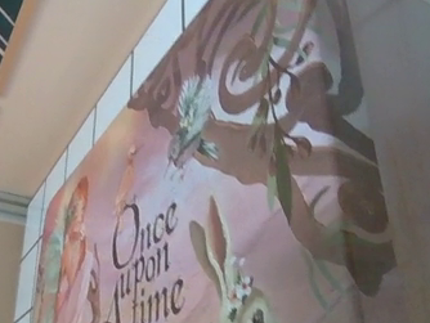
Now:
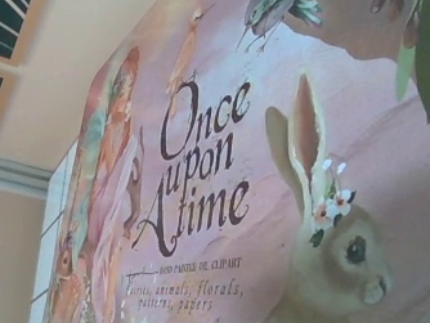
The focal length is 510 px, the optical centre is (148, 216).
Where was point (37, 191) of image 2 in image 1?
[16, 216]
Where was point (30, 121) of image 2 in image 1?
[8, 150]
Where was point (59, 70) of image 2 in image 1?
[37, 102]
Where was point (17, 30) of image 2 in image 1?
out of view
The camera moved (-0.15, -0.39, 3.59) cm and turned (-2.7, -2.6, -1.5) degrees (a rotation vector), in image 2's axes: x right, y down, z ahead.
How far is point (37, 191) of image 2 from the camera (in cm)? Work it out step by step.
Match in image 1: (16, 216)
Lens distortion: small
Corrected for the turn = (16, 216) rotated by (2.7, 2.6, 1.5) degrees = (41, 189)
Disparity in x = 41 - 37 = 4 px, too small to triangulate
Estimated depth: about 86.7 cm
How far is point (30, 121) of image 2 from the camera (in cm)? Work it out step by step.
Match in image 1: (8, 150)
Lens distortion: small
Corrected for the turn = (8, 150) rotated by (2.7, 2.6, 1.5) degrees = (34, 123)
Disparity in x = 34 - 30 = 4 px, too small to triangulate
Estimated depth: about 73.1 cm
